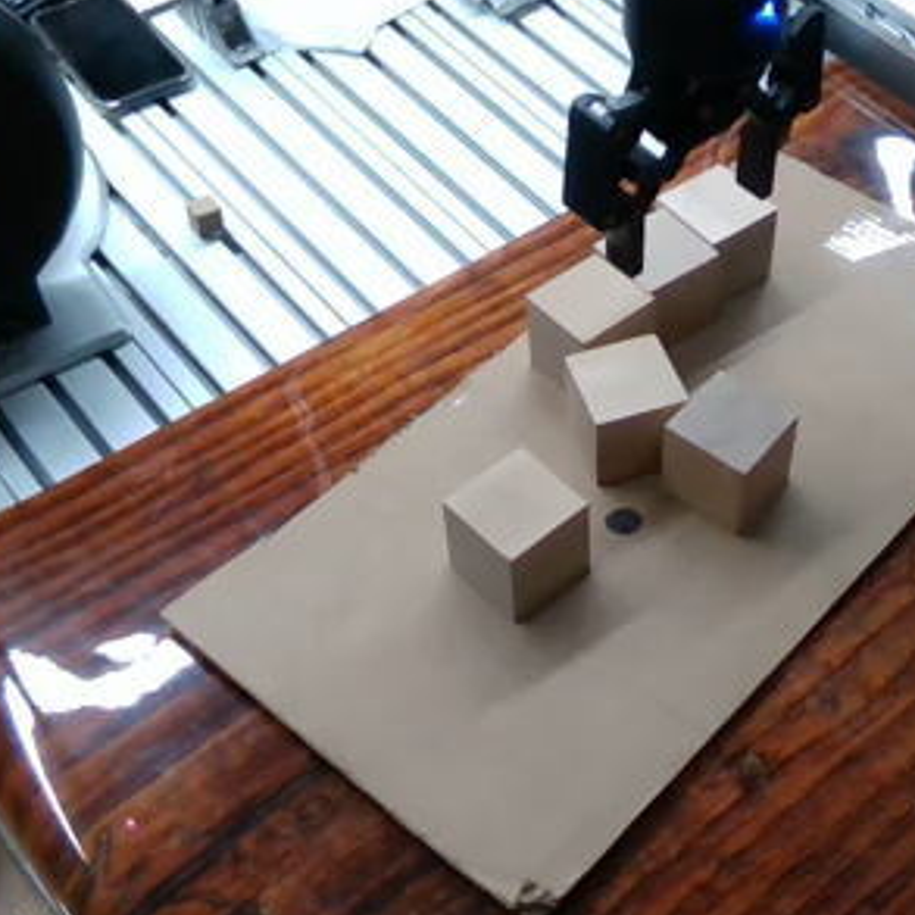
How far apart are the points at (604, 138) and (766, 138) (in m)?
0.13
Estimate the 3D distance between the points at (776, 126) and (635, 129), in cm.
7.8
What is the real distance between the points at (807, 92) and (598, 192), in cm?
13.5
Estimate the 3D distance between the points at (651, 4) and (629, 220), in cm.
10.9
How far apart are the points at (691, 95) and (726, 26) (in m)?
0.05
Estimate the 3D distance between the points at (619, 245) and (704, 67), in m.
0.10
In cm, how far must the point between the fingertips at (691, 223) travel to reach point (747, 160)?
4.6
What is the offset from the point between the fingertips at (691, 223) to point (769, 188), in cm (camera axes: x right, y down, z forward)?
4.1, -2.0, 1.0
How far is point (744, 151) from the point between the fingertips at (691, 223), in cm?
4.8
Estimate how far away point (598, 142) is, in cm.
64.3
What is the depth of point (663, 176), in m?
0.68
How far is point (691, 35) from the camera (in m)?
0.62
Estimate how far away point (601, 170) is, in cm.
65.0
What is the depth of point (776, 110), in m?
0.70
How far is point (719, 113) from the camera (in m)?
0.69
